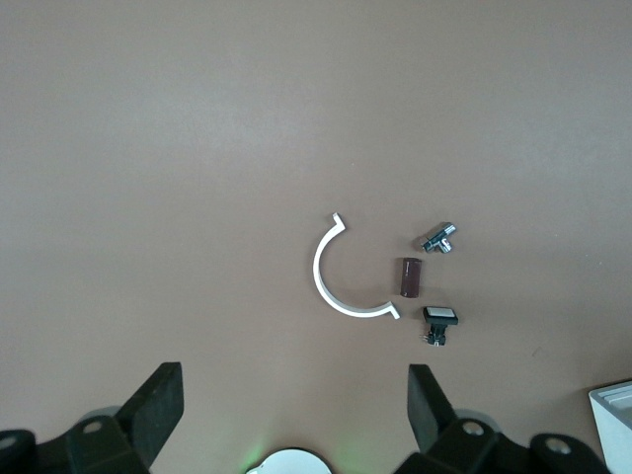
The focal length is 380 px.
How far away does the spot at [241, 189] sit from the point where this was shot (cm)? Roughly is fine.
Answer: 63 cm
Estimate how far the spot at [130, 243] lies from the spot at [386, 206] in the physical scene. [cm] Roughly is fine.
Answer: 44 cm
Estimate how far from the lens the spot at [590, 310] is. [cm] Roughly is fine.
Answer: 62 cm
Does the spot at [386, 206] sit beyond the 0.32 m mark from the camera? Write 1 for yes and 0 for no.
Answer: 1
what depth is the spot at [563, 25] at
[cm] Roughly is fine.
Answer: 55 cm
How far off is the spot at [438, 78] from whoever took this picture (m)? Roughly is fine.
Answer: 0.58 m
